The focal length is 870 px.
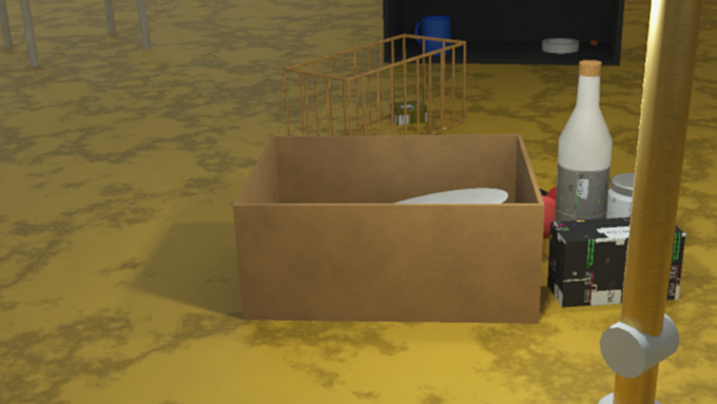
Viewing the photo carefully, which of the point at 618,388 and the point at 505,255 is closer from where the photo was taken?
the point at 618,388

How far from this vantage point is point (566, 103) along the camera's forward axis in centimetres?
214.9

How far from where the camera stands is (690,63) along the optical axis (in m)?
0.763

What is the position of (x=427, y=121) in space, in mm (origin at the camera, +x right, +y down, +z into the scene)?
(163, -189, 2045)

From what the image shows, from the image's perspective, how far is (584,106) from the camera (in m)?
1.252

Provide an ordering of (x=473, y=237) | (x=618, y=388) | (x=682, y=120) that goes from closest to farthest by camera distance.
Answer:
1. (x=682, y=120)
2. (x=618, y=388)
3. (x=473, y=237)

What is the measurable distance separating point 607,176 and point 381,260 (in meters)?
0.384

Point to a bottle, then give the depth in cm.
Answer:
(584,154), 125.5 cm

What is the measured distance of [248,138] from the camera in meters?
1.968

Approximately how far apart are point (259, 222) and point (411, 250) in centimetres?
20.2

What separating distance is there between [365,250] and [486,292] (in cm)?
17.0

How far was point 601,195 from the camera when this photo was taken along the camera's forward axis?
128.3cm

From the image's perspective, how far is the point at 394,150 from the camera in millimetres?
1392

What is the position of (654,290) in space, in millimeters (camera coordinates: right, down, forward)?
(287, 86, 845)

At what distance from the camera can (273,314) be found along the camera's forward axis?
1184 mm

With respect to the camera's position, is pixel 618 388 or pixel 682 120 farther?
pixel 618 388

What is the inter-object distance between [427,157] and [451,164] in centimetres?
4.0

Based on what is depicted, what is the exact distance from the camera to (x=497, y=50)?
2.689 meters

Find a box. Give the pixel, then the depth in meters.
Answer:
(598, 262), 1.174 meters
